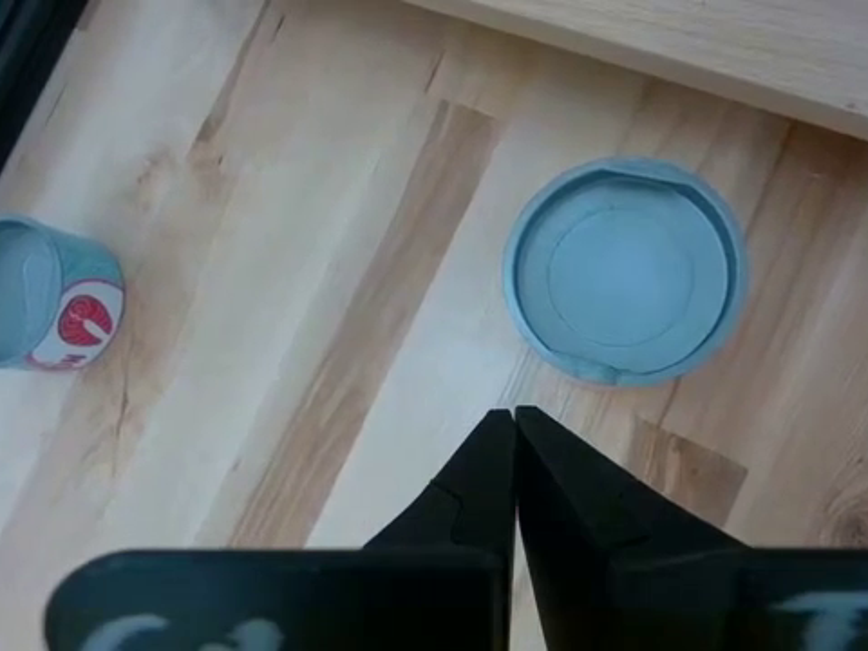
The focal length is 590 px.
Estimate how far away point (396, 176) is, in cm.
24.0
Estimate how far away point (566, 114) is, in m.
0.228
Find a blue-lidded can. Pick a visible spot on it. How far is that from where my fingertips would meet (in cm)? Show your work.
Where the fingertips would meet: pixel (510, 434), depth: about 11.0 cm
Blue-lidded can: pixel (29, 281), depth: about 23.9 cm
Forward = object depth - fingertip depth = 23.9 - 11.0 = 12.9 cm
Right of the fingertips: about -18.6 cm
Down from the fingertips: about -4.0 cm
Distance = sqrt(forward^2 + right^2 + down^2) = sqrt(12.9^2 + (-18.6)^2 + (-4.0)^2) = 23.0 cm
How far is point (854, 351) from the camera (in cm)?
19.5
